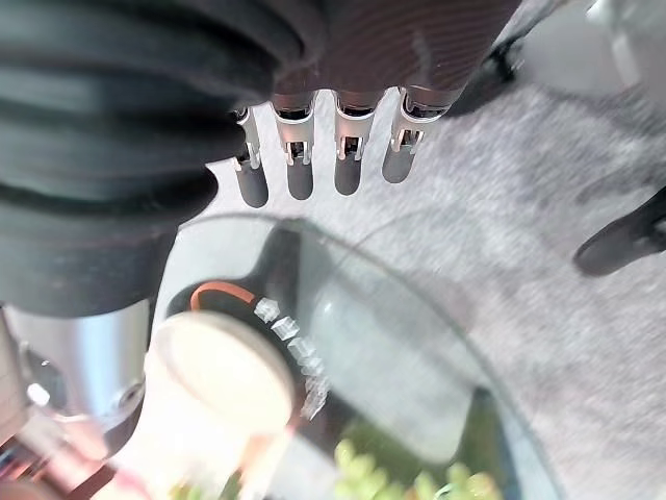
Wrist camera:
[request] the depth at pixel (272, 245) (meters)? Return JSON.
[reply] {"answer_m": 0.323}
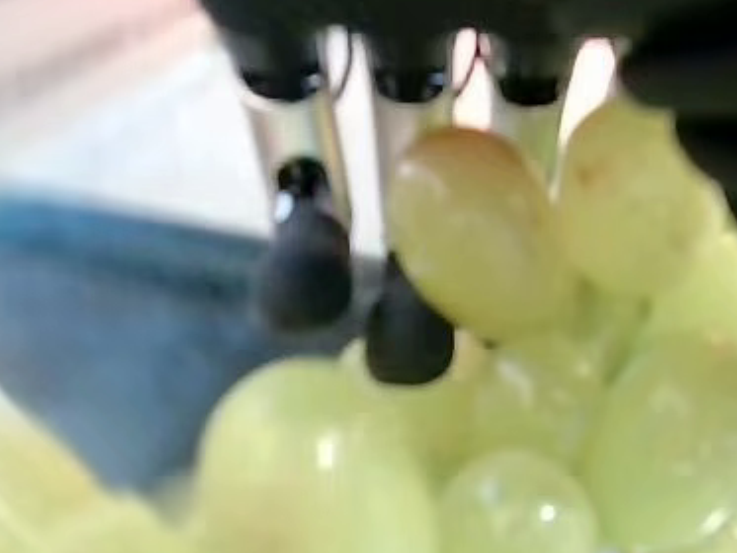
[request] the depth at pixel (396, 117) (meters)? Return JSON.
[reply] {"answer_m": 0.116}
